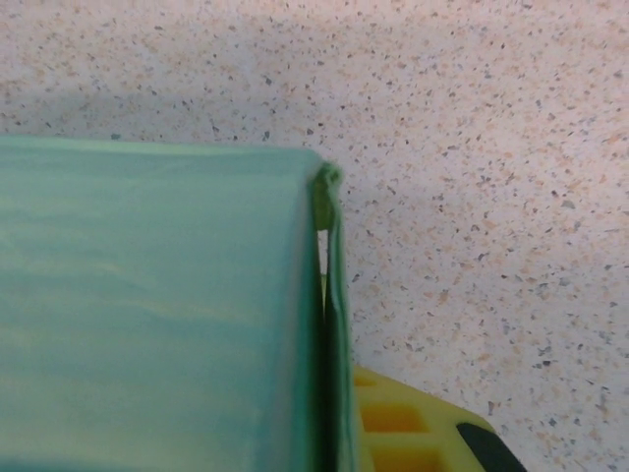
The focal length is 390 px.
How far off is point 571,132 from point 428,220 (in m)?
0.08

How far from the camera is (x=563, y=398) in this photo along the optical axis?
139 millimetres

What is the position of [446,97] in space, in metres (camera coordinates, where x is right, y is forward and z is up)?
(0.063, 0.186, 0.069)

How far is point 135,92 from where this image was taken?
0.19 m

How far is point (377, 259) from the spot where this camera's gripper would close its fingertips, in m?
0.07

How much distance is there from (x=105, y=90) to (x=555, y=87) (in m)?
0.22

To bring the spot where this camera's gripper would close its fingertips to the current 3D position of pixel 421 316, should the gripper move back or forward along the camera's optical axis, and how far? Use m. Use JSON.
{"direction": "forward", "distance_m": 0.057}

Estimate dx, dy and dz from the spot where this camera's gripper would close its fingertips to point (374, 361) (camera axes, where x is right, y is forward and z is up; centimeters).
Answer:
(2.1, 5.2, -1.1)

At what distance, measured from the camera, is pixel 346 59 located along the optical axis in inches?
7.67

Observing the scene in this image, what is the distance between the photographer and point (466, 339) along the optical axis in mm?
147

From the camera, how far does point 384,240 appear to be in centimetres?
16.1

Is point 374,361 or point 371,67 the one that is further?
point 371,67

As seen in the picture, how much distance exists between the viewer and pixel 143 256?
0.15 metres

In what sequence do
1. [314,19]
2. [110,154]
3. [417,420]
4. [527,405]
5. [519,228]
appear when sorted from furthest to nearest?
[314,19], [110,154], [519,228], [527,405], [417,420]

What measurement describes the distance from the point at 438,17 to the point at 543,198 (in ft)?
0.37

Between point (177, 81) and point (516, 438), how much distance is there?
0.21 metres

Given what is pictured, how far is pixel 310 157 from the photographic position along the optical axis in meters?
0.17

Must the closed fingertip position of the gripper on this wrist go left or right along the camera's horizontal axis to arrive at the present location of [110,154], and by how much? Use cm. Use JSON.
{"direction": "left", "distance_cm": 9.9}

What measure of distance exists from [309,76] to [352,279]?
0.347 feet

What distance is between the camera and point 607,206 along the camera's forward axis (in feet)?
0.54

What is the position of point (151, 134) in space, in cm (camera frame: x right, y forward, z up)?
(-7.8, 18.1, 5.0)

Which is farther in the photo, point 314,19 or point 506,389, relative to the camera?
point 314,19

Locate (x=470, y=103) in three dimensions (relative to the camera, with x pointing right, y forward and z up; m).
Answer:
(0.074, 0.184, 0.066)

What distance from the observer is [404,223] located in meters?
0.16

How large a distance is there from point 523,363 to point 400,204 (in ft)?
0.26

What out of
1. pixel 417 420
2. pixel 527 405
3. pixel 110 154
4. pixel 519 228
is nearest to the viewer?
pixel 417 420

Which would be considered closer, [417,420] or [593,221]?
[417,420]
